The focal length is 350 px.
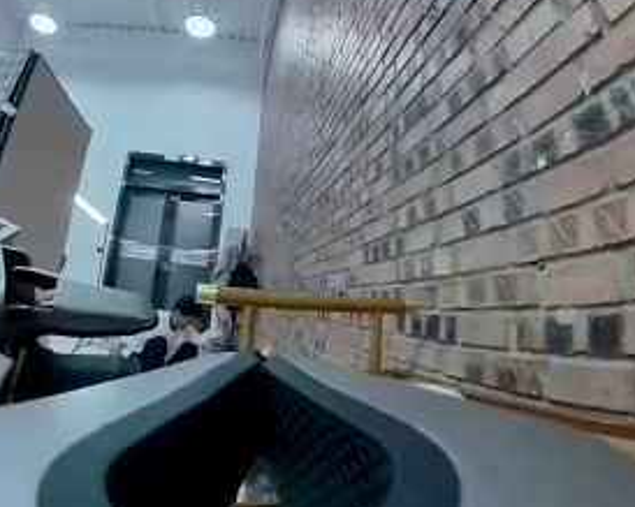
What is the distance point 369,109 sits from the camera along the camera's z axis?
106.1 cm

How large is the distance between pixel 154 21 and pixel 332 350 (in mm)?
7159

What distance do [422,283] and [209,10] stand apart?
22.222ft

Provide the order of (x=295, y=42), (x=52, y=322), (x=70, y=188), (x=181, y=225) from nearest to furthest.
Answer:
(x=52, y=322), (x=70, y=188), (x=295, y=42), (x=181, y=225)

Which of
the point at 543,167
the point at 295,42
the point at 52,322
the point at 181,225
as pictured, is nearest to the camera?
the point at 52,322

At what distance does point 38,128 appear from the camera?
4.473 ft

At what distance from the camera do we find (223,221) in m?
5.966

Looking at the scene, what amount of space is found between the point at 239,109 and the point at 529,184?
658.6 centimetres

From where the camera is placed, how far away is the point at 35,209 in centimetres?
150.4

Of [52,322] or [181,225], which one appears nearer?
[52,322]

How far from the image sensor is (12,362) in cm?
16.5

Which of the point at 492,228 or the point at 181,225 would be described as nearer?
the point at 492,228

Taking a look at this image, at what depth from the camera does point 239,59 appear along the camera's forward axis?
629.0 cm

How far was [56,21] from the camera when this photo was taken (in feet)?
16.196

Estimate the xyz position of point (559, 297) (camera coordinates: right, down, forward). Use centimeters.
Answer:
(30.7, 6.5, 41.9)

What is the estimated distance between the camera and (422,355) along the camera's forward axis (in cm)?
71.6

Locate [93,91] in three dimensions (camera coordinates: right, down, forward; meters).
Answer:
(-4.341, -3.056, 5.457)

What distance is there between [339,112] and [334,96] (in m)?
0.133

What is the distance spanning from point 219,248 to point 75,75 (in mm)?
4643

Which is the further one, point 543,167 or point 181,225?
point 181,225

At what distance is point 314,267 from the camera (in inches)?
63.13

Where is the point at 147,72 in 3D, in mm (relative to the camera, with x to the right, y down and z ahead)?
(-3349, -3525, 5782)

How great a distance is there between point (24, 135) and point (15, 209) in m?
0.370
